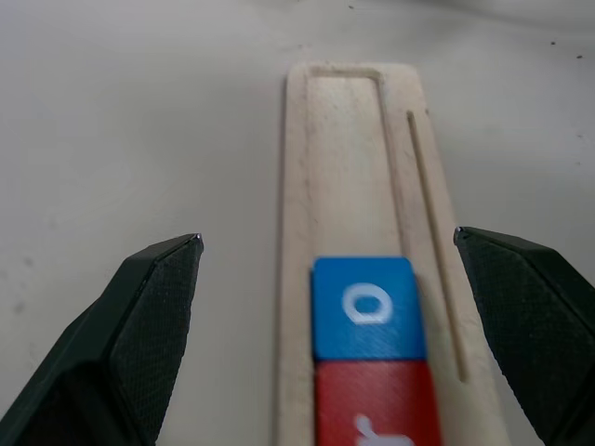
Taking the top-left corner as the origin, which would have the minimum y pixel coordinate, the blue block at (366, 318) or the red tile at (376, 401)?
The blue block
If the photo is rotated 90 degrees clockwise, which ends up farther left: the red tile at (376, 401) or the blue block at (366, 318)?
The red tile
